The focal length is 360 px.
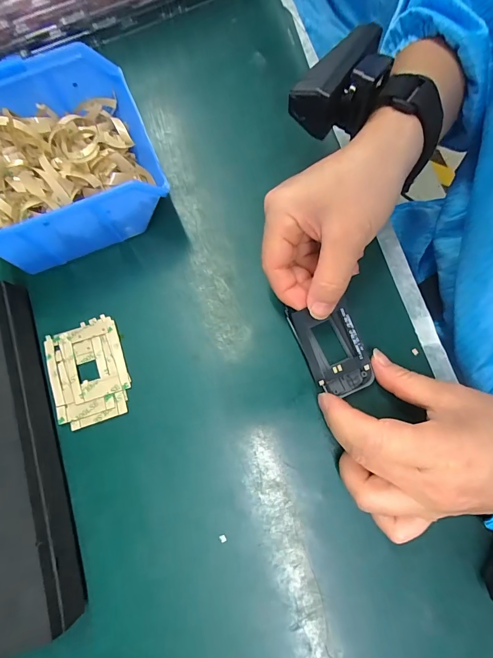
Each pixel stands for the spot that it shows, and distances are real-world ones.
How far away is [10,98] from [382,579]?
0.406 meters

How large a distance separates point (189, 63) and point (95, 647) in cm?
46.0

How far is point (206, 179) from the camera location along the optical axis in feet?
0.967

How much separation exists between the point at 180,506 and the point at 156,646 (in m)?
0.081

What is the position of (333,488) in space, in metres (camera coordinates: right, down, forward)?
(0.057, 0.105, 0.235)

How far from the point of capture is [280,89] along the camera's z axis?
1.022 feet

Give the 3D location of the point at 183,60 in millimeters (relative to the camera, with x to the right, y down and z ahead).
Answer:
(-59, -252, 335)

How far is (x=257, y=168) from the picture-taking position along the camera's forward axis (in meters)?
0.301

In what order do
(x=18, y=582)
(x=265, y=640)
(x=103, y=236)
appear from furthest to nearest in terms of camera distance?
1. (x=103, y=236)
2. (x=265, y=640)
3. (x=18, y=582)

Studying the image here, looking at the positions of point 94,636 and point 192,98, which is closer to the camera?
point 94,636

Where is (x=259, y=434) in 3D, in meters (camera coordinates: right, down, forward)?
(0.009, 0.073, 0.245)

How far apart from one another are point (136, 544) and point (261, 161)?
0.994ft

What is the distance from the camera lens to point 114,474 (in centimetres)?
23.9

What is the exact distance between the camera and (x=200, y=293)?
268mm

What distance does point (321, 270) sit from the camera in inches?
8.57

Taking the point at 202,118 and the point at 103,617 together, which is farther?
the point at 202,118

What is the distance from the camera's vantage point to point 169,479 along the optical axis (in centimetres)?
23.9

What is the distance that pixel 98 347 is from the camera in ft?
0.846

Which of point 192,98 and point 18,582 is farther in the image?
point 192,98

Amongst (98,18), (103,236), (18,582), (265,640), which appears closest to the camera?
(18,582)

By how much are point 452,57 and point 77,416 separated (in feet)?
1.102

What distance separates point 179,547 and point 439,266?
284 millimetres

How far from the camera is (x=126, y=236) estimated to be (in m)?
0.274
